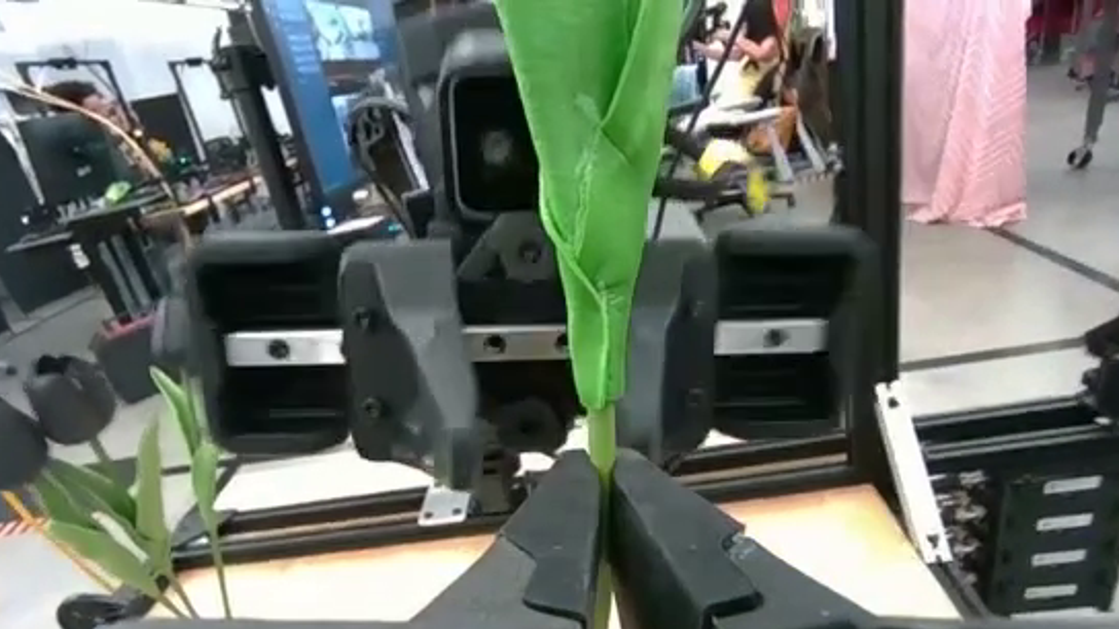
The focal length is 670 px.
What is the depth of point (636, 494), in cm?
8.6
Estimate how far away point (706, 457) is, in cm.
71.9
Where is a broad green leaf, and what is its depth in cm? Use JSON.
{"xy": [77, 479], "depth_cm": 33.5}
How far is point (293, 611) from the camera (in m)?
0.665
